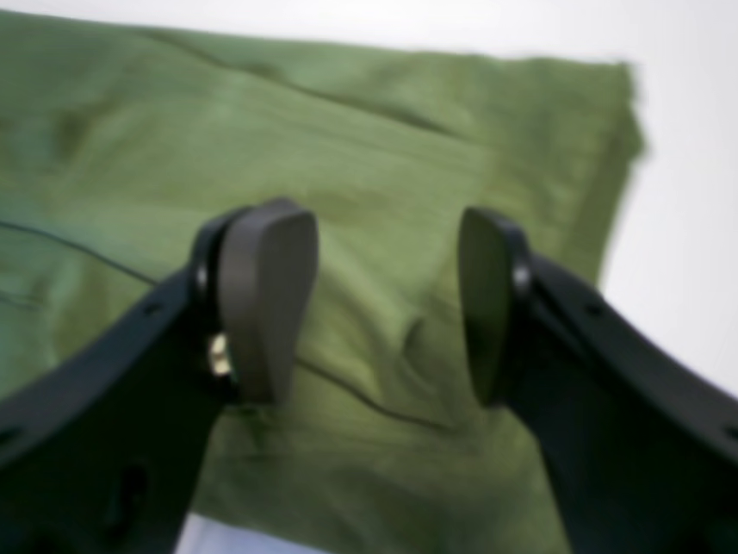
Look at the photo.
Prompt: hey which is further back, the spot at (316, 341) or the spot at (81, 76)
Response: The spot at (81, 76)

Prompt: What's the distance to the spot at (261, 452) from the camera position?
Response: Approx. 18.1 cm

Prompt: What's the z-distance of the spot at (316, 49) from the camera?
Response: Approx. 22.1 cm

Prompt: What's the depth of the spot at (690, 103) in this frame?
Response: Approx. 21.6 cm

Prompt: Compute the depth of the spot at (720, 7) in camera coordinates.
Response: Approx. 21.9 cm

